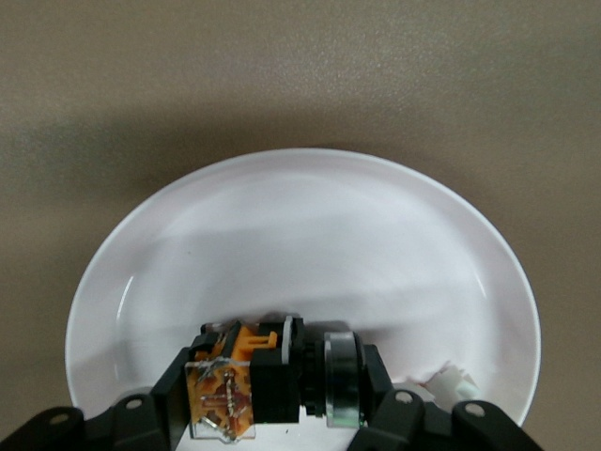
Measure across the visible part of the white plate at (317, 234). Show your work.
True size ~ 16.2 cm
Edge pixels: (81, 280), (529, 287)
Apparent size = sqrt((529 - 81)**2 + (287 - 280)**2) = 448 px
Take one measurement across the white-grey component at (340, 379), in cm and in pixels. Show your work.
True size ~ 1.2 cm
Edge pixels: (325, 380), (358, 379)
Apparent size = sqrt((358 - 325)**2 + (380 - 379)**2) = 33 px
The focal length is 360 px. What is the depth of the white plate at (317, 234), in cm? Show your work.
Depth = focal length * true size / apparent size = 360 * 16.2 / 448 = 13.0 cm
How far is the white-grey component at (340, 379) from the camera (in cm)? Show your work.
Depth = focal length * true size / apparent size = 360 * 1.2 / 33 = 13.1 cm
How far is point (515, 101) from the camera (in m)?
0.133
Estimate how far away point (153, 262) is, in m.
0.143
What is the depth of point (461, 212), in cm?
13.1
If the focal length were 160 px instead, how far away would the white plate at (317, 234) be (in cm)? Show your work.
Depth = focal length * true size / apparent size = 160 * 16.2 / 448 = 5.8 cm
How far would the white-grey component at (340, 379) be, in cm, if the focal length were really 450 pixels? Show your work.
Depth = focal length * true size / apparent size = 450 * 1.2 / 33 = 16.4 cm
